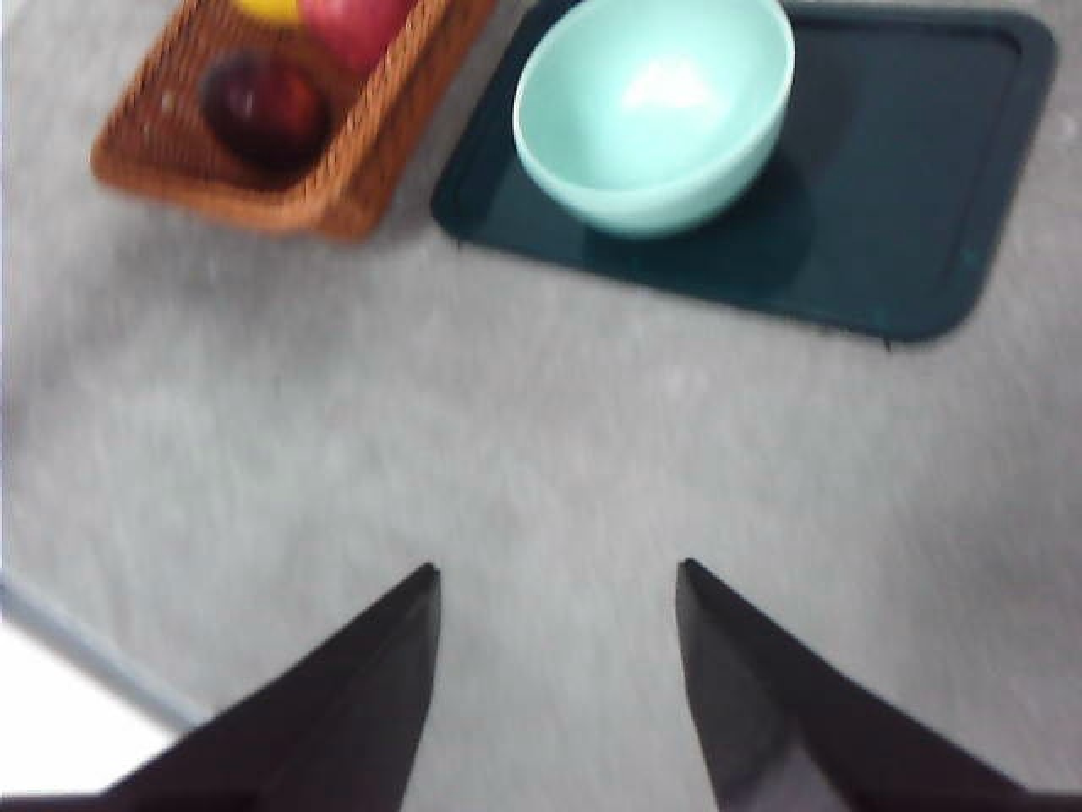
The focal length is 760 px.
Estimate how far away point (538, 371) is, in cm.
35.9
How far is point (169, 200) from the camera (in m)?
0.409
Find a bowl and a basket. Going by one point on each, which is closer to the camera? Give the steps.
Bowl: at (658, 105), depth ≈ 37.9 cm
Basket: at (254, 178), depth ≈ 47.3 cm
Compare the depths: 37.9 < 47.3
Closer: bowl
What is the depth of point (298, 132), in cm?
43.9
